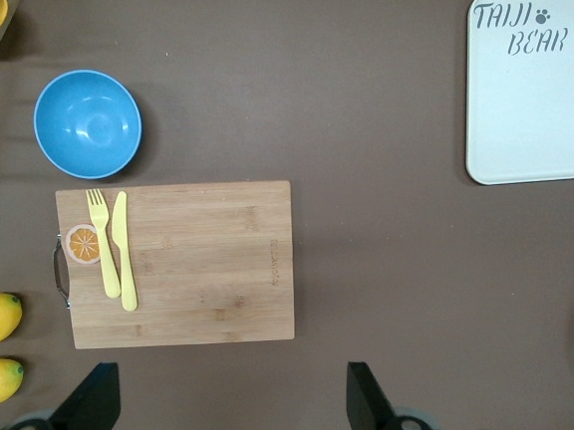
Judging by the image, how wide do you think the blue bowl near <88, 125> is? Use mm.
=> 132 millimetres
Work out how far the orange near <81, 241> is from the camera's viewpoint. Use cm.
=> 54.4 centimetres
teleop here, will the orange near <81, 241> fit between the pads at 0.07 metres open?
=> Yes
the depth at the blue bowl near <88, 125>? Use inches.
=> 20.6 inches
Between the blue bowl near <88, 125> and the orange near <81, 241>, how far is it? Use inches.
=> 6.3 inches
